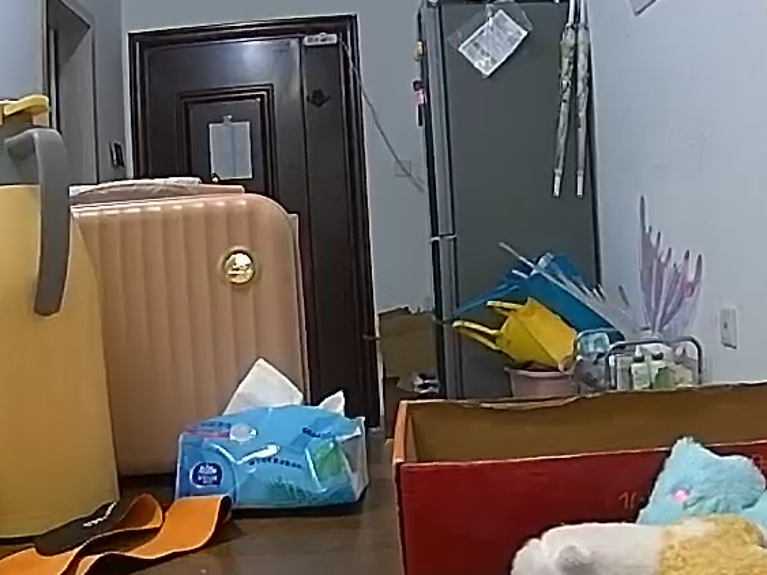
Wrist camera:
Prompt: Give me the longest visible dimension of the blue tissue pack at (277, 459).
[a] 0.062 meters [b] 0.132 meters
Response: b

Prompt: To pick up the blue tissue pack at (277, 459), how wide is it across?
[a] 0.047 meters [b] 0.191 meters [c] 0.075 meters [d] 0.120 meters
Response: c

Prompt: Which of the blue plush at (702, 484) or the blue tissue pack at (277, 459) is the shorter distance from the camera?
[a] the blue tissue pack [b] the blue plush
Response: b

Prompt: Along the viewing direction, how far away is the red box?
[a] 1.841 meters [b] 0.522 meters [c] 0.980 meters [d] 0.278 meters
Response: b

